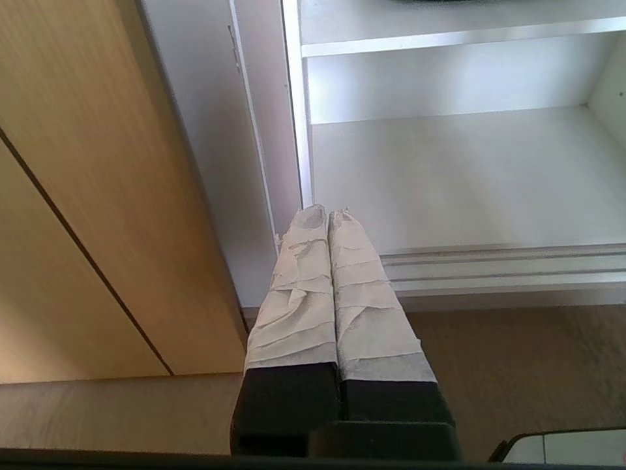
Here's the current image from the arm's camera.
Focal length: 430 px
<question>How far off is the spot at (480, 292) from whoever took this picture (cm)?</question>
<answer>86.5 centimetres</answer>
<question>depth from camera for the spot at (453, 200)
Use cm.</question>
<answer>100.2 centimetres</answer>
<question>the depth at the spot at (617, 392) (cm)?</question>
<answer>77.7 centimetres</answer>
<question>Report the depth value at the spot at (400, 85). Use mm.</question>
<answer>1138 millimetres</answer>
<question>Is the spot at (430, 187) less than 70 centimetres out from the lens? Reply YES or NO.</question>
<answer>NO</answer>
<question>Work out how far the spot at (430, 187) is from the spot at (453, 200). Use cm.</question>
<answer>6.5 centimetres</answer>
